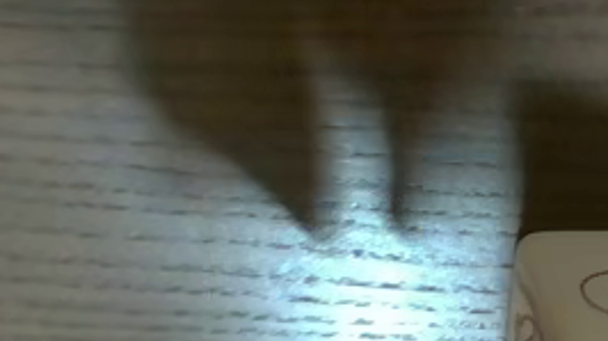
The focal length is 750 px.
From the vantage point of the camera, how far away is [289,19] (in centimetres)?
9.9

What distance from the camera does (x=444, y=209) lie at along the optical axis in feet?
0.359

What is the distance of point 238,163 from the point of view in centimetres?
10.8

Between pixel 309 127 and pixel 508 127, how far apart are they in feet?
0.092

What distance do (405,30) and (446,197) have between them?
1.02 inches

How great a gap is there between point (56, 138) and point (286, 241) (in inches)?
1.44

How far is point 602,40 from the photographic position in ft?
0.318

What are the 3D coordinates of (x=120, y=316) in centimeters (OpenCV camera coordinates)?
(-2.9, 2.3, 12.2)

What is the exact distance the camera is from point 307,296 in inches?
4.63

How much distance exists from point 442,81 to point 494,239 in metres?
0.027

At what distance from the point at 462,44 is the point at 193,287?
56mm

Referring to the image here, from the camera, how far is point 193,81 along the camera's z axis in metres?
0.103

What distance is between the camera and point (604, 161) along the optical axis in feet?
0.343

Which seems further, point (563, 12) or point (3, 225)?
point (3, 225)

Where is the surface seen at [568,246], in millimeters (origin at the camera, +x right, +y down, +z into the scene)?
(38, 11, 106)

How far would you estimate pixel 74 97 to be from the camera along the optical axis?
10.6cm

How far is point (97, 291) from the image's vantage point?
120 millimetres

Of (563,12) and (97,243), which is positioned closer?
(563,12)

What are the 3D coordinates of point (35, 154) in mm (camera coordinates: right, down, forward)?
(-39, -2, 110)
